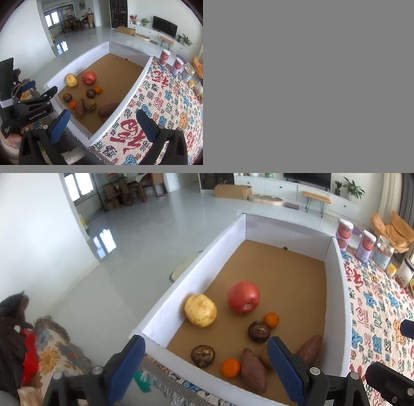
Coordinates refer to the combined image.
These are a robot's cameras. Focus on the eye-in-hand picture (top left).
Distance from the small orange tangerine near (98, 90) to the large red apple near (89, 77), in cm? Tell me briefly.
~6.7 centimetres
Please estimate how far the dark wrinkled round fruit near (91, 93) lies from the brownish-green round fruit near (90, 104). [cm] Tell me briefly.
roughly 5.5 centimetres
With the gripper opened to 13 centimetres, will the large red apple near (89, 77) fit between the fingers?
yep
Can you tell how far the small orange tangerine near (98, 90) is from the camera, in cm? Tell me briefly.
Depth: 32.9 centimetres.
